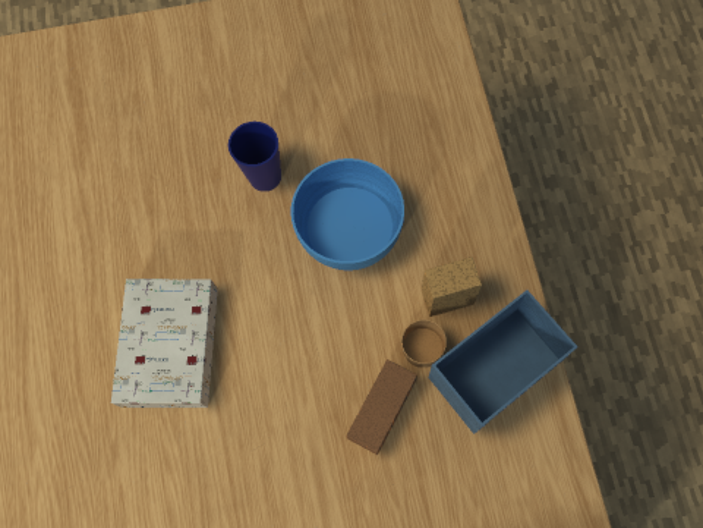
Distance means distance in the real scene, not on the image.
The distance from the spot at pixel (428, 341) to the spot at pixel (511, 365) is 0.119 meters.
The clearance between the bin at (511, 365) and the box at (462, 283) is 0.040 meters.
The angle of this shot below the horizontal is 71 deg.
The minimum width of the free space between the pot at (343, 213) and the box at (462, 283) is 0.063 meters.
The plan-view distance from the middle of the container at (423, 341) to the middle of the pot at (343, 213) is 0.207 meters.
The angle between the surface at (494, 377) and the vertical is 90 deg.
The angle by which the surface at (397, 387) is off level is 1 deg.
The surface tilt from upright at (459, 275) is 90 deg.
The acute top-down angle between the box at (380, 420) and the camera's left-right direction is 61 deg.
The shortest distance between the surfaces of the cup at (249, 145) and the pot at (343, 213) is 0.042 meters.
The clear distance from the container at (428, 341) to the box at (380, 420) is 0.014 meters.
